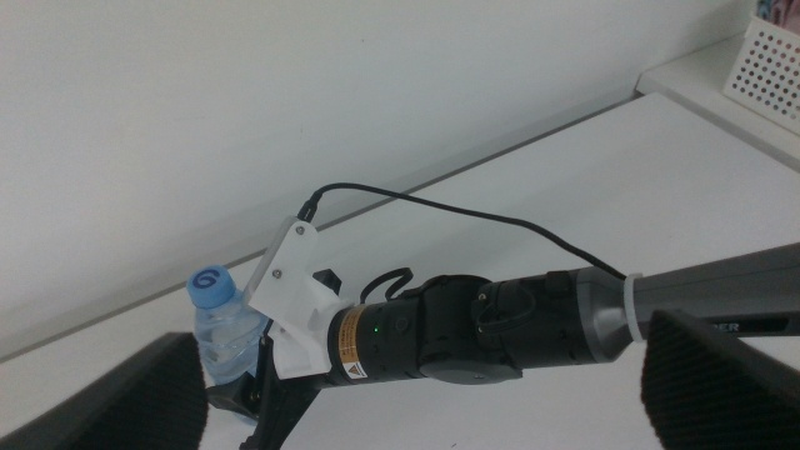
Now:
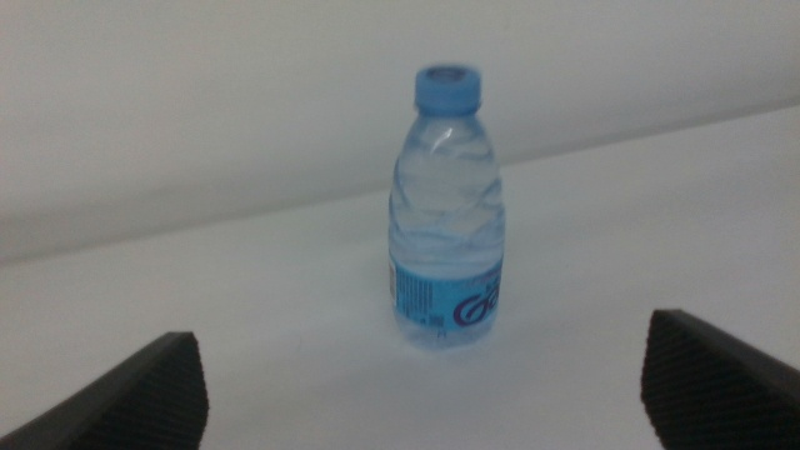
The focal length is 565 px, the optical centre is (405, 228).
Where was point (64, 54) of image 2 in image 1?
out of view
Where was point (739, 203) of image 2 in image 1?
[471, 254]
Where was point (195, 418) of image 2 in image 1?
on the gripper
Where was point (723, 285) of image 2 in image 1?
hidden
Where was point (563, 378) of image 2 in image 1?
[348, 424]
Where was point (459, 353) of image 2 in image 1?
hidden
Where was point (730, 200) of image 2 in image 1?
[466, 252]
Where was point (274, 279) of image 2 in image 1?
hidden
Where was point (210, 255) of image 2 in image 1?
[80, 359]
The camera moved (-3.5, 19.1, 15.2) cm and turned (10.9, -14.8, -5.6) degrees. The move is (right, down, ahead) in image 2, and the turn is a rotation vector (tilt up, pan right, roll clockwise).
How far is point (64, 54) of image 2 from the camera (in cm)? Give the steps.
In image 1: out of view, so can't triangulate
Depth ≈ 40.0 cm
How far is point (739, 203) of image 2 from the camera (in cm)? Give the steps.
In image 1: (471, 254)
Lens distortion: small
With the camera's turn undone = (471, 254) rotated by (-10.9, 14.8, 5.6) degrees = (623, 385)
Disparity in y = 385 − 203 = 182 px
Pixels from centre = 385 − 228 = 157 px
Depth = (focal length × move down − pixels from centre × move ahead) / disparity = (565 × 19.1 − 157 × 15.2) / 182 = (10791.5 − 2386.4) / 182 = 8405.1 / 182 = 46.2 cm
